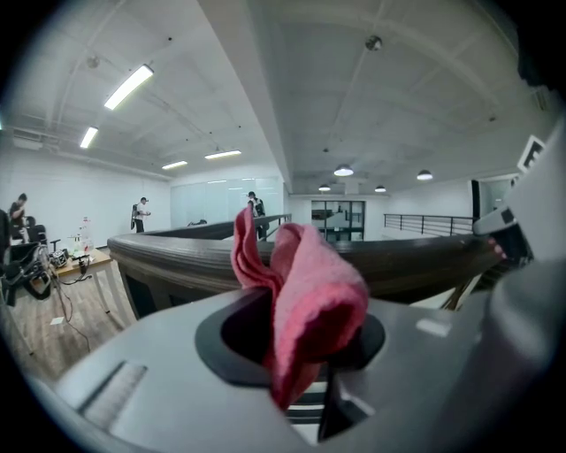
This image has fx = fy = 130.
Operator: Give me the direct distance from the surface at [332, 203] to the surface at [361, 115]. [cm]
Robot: Between the surface at [332, 203] and the surface at [361, 115], the distance is 546.7 cm.
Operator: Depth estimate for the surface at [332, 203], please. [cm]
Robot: The surface at [332, 203] sits 779.5 cm from the camera.
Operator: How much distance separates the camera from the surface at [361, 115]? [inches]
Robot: The distance between the lens and the surface at [361, 115] is 106.6 in.
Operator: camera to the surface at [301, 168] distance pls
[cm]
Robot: The distance from the camera to the surface at [301, 168] is 629.9 cm.
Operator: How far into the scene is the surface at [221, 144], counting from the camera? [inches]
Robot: Along the camera's viewing axis, the surface at [221, 144] is 163.6 in out.
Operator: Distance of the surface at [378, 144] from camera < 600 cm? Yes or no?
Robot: Yes
